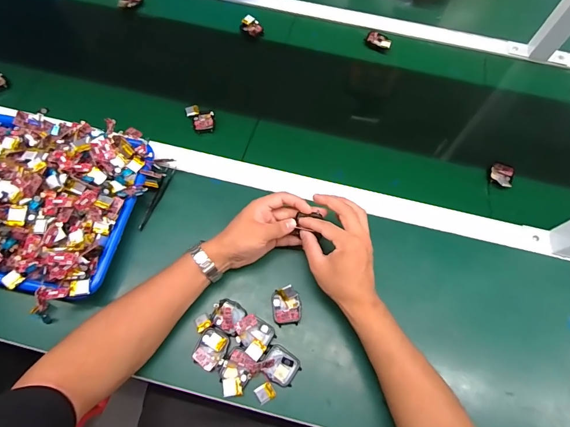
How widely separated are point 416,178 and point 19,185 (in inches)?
22.47

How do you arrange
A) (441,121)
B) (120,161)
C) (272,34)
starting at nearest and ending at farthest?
1. (120,161)
2. (272,34)
3. (441,121)

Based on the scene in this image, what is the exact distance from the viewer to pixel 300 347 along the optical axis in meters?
0.452

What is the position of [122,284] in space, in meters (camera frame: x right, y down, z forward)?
(-0.230, 0.101, 0.490)

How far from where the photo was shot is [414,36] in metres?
0.684

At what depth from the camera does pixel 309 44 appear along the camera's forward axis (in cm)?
69.6

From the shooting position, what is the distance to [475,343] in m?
0.470

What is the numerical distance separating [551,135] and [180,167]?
782 mm

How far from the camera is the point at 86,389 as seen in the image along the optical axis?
14.50 inches

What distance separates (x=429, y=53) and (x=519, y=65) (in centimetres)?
22.9

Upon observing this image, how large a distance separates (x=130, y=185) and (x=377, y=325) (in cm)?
38.6

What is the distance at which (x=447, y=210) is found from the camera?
0.563 metres

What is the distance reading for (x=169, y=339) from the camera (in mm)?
446

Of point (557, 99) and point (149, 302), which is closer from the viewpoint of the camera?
point (149, 302)

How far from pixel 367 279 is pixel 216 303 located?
20.2cm

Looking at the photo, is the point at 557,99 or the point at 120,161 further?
the point at 557,99

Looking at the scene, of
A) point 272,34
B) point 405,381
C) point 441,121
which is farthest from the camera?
point 441,121

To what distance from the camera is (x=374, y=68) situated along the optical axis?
3.491 ft

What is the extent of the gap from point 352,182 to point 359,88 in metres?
0.652

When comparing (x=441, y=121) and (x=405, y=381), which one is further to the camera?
(x=441, y=121)

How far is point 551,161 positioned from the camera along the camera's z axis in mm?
758

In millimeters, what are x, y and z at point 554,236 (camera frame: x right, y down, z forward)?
(400, 34, 510)

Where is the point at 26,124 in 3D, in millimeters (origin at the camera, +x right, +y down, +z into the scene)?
(-366, -127, 487)
